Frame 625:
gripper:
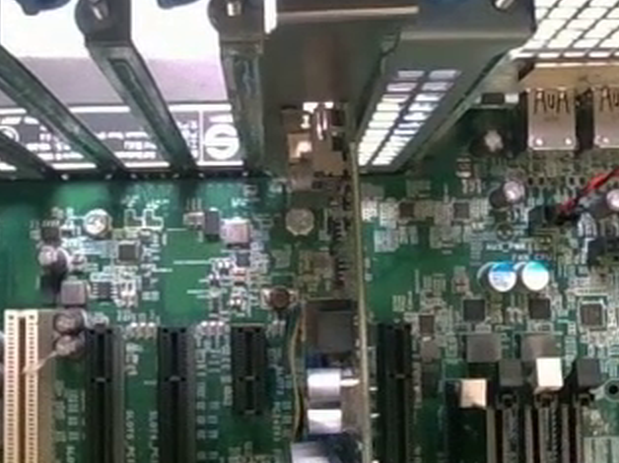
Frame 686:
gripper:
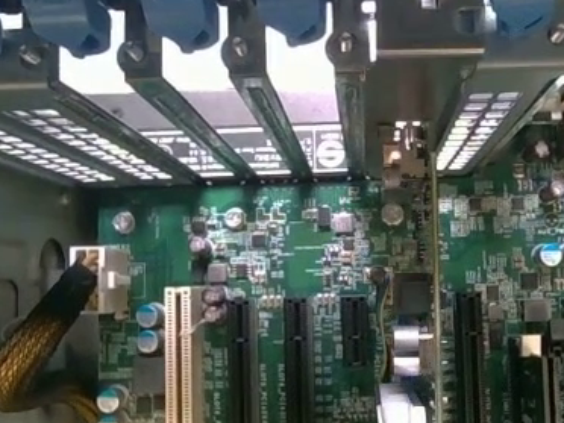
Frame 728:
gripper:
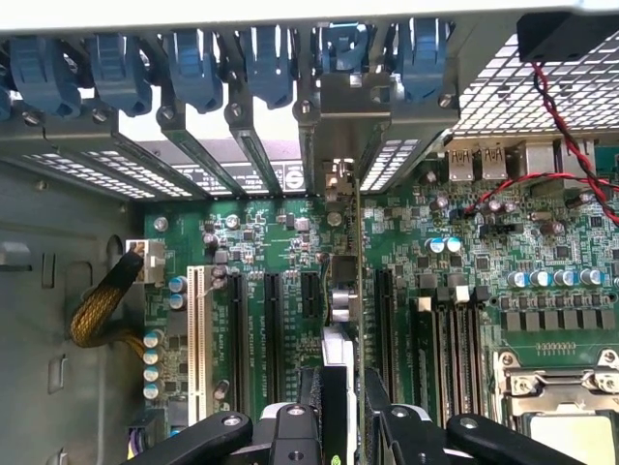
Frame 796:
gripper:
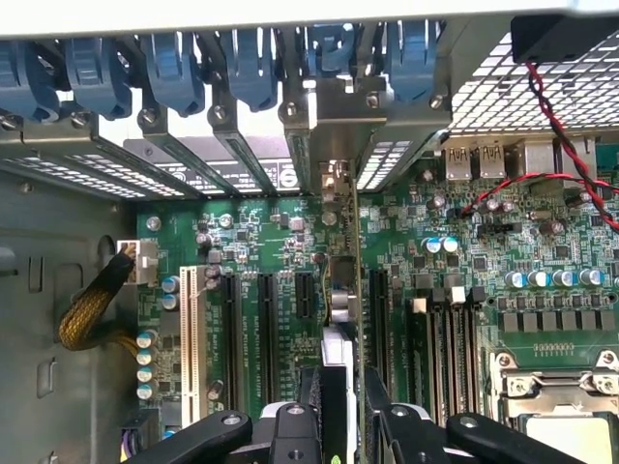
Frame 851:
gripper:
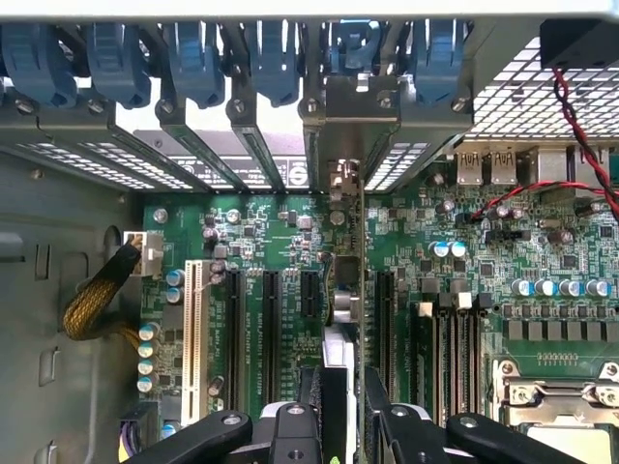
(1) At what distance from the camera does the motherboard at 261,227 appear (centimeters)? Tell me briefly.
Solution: Close to 21.6 cm.
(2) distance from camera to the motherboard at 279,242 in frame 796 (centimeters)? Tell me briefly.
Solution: 21.6 cm or so.
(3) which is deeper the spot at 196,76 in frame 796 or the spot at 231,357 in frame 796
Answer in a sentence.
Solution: The spot at 231,357 in frame 796 sits farther back.
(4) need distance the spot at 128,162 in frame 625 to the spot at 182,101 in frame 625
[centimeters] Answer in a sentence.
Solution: They're about 5.8 cm apart.
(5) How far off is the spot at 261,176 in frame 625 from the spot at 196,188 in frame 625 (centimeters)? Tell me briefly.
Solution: About 1.9 cm.
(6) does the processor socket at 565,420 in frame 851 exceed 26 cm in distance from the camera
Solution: no
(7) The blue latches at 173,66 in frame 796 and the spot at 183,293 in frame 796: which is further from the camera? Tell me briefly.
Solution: Looks like the spot at 183,293 in frame 796.
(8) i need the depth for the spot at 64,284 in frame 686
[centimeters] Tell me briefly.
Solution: About 17.7 cm from the camera.
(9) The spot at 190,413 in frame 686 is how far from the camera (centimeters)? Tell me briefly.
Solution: 20.9 cm.
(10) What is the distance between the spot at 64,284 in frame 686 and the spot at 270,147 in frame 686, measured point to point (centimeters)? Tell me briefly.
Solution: 7.1 cm
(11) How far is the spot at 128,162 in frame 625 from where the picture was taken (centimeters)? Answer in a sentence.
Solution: Its depth is about 21.1 cm.
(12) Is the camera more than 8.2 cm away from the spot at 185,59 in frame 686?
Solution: yes
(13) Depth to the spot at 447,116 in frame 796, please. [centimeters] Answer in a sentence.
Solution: I'd estimate 10.7 cm.
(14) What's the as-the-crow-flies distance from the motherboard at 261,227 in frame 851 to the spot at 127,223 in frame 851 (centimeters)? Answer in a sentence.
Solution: My estimate is 7.4 cm.
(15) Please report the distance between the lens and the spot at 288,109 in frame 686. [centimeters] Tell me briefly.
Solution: 14.7 cm, roughly.
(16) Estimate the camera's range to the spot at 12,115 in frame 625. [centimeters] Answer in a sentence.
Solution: It's roughly 16.1 cm from the lens.
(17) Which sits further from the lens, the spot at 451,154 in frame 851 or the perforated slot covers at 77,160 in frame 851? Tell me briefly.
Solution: Probably the spot at 451,154 in frame 851.
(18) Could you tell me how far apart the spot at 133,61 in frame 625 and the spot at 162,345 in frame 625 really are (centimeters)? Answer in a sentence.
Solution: I get 10.3 cm.
